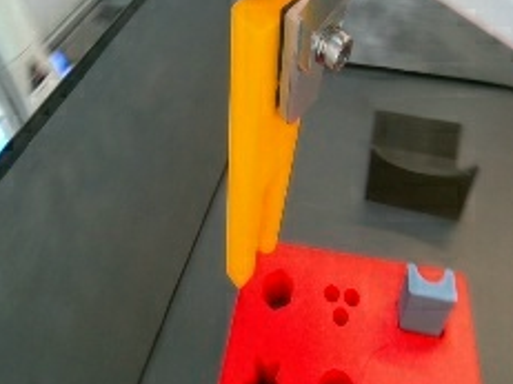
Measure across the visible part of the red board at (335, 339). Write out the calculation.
True size ≈ 23.1 cm
Opposite edges: (229, 339), (474, 339)
Apparent size = 474 - 229 = 245 px
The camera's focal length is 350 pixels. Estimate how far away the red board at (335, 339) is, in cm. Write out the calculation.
Depth = focal length * true size / apparent size = 350 * 23.1 / 245 = 33.0 cm
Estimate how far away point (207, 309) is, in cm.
42.1
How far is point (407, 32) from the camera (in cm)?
60.6
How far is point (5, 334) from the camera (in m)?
0.315
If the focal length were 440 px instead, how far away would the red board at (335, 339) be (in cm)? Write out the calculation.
Depth = focal length * true size / apparent size = 440 * 23.1 / 245 = 41.5 cm
